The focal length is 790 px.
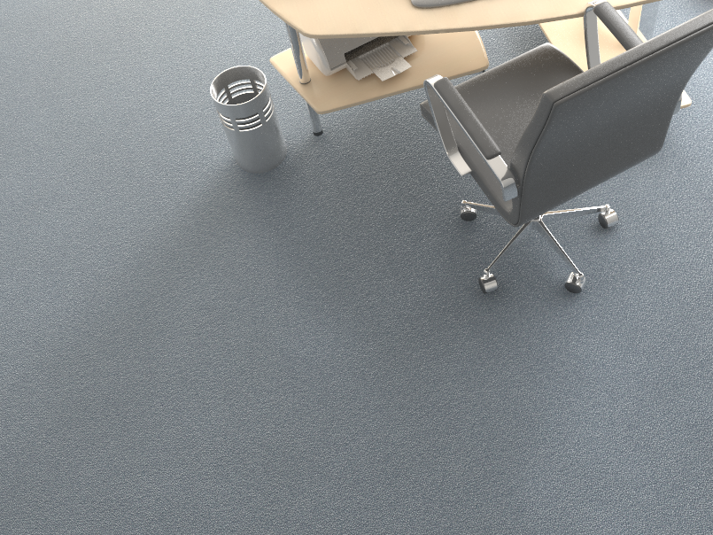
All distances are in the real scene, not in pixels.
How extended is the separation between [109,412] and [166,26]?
6.42ft

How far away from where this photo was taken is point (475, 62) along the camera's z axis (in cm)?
287

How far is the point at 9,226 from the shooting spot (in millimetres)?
3101

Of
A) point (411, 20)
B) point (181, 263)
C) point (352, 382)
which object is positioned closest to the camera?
point (411, 20)

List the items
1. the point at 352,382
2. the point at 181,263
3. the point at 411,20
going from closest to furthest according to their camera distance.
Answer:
the point at 411,20 < the point at 352,382 < the point at 181,263

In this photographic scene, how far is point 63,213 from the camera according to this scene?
10.2ft

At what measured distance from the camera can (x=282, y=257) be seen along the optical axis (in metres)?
2.84

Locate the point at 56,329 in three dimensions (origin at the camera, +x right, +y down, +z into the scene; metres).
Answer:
(-1.06, 0.22, 2.79)

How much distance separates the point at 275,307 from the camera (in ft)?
8.92

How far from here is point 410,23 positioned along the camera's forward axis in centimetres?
235

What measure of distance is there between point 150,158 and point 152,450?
1.26 meters

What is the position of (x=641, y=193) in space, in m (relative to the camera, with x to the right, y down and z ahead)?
(1.02, -0.26, 2.78)

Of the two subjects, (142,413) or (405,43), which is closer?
(142,413)

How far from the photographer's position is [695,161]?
2.83 meters

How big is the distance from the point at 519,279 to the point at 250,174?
114cm

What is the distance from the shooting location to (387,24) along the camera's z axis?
2.36 m

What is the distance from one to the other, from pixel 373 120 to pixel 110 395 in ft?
4.75

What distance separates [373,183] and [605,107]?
1259 millimetres

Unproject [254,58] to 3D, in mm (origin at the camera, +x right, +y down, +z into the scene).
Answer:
(-452, -931, 3476)

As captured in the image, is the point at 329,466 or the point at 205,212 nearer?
the point at 329,466

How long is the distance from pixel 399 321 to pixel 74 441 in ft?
3.65

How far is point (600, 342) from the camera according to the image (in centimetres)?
248

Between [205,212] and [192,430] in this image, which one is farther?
[205,212]
